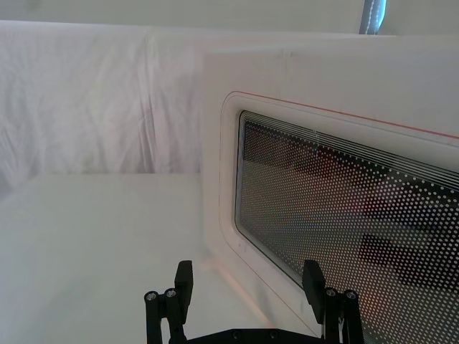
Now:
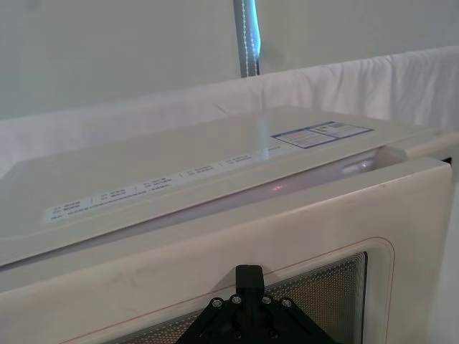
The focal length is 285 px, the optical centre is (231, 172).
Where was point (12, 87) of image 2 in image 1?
[179, 16]
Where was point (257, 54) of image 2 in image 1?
[378, 25]
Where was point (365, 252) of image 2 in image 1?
out of view
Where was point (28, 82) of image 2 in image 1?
[190, 14]
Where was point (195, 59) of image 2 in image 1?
[321, 20]
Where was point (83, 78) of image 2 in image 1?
[229, 19]
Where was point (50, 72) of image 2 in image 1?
[208, 9]
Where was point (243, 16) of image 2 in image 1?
out of view
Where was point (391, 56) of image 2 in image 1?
out of view
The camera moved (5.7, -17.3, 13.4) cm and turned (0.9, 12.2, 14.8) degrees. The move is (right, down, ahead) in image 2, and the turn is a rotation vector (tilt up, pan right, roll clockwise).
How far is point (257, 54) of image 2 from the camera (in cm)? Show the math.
Same point in image 1: (378, 25)
Lens distortion: small
Without the rotation = (378, 25) rotated by (-0.9, -12.2, -14.8) degrees = (270, 17)
Shift in y = 17 − 54 = -37 px
Pixels from centre = 17 − 172 = -155 px
Depth = (focal length × move down − pixels from centre × move ahead) / shift = (285 × (-17.3) − (-155) × 13.4) / (-37) = (-4930.5 − (-2077)) / (-37) = -2853.5 / (-37) = 77.1 cm
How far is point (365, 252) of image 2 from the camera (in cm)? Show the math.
Same point in image 1: out of view, so can't triangulate
Depth by eye ≈ 20.2 cm
